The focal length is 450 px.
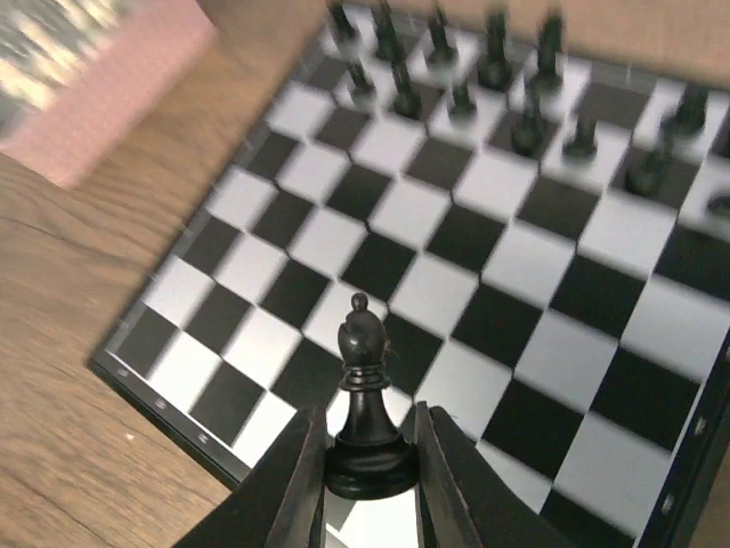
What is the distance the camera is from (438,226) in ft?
0.727

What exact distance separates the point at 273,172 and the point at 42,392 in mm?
194

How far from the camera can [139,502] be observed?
230 mm

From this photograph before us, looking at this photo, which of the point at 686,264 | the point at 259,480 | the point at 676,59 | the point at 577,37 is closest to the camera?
the point at 259,480

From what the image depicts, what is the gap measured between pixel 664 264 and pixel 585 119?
82mm

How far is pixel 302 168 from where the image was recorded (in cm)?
25.5

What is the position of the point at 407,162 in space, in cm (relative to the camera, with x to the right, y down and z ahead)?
(2.4, -6.0, 23.9)

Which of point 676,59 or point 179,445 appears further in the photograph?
point 676,59

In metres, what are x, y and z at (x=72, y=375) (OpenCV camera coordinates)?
(-0.176, 0.061, 0.267)

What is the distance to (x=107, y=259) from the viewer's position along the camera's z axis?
11.45 inches

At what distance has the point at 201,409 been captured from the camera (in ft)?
0.724

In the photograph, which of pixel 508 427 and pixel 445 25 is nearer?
pixel 508 427

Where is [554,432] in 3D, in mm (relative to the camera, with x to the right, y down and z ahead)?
(78, 64, 179)

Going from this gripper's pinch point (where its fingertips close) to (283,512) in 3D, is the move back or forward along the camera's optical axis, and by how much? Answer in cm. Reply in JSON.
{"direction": "back", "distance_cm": 3.8}

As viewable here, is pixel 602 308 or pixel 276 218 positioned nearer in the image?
pixel 602 308

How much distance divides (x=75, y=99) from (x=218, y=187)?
0.412ft

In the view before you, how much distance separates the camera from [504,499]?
5.8cm

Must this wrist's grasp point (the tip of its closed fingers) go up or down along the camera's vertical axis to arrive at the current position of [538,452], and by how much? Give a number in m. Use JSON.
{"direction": "down", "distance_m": 0.038}

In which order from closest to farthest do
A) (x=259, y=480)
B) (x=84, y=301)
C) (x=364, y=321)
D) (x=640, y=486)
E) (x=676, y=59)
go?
(x=259, y=480)
(x=364, y=321)
(x=640, y=486)
(x=676, y=59)
(x=84, y=301)

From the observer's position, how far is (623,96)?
0.724 ft

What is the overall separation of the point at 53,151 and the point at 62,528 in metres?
0.235

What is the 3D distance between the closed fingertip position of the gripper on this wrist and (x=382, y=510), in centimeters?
11.1

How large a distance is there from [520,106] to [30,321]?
0.329 metres

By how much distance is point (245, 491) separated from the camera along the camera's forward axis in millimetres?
60

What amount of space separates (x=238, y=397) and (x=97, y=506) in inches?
4.09

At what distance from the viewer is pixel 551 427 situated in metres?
0.180

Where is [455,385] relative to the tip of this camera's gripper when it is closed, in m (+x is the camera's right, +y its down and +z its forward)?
(0.039, 0.014, 0.099)
